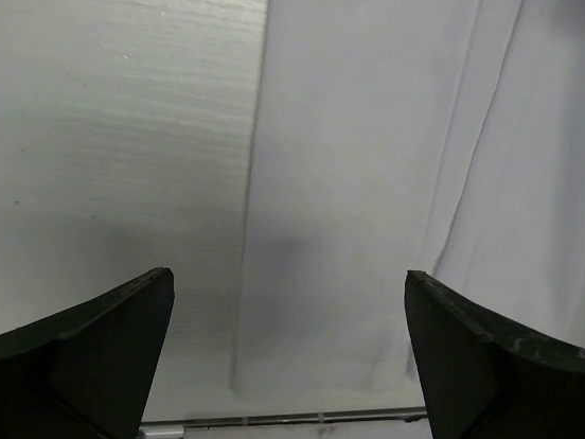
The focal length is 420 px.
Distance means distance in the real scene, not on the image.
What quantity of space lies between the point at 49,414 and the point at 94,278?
146mm

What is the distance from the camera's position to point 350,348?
266mm

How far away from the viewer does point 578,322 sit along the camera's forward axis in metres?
0.30

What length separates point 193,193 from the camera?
0.21m

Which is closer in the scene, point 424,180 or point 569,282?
point 424,180

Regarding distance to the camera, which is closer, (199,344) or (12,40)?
(12,40)

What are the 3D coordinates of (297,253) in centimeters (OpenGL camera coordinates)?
(0.3, -1.9, -23.4)

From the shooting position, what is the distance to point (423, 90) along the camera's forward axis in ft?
0.71

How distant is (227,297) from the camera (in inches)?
9.22

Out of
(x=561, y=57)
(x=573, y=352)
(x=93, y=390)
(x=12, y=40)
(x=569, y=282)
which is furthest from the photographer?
(x=569, y=282)

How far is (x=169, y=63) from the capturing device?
187mm

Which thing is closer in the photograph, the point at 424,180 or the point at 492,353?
the point at 492,353

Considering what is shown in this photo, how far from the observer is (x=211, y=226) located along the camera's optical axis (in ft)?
0.71

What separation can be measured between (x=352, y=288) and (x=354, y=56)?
13.0 centimetres

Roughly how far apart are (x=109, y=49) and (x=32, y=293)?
0.13 metres

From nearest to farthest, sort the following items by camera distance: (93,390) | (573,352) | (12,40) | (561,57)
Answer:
(573,352)
(93,390)
(12,40)
(561,57)

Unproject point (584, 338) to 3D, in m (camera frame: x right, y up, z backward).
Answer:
(0.227, -0.092, -0.312)

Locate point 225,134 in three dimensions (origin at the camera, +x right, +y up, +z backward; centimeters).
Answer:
(-3.2, 4.1, -20.3)

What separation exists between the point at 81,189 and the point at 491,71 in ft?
0.71

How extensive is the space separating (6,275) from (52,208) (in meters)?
0.04

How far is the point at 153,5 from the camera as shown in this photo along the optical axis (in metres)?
0.18

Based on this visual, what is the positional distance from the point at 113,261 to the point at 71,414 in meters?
0.14

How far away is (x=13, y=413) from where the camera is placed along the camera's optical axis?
0.07 m
